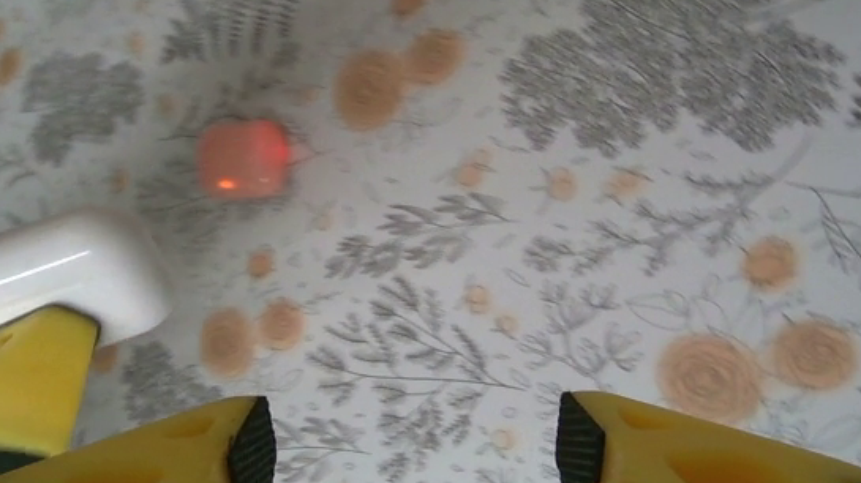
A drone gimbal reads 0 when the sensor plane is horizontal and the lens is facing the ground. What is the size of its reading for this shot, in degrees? 23 degrees.
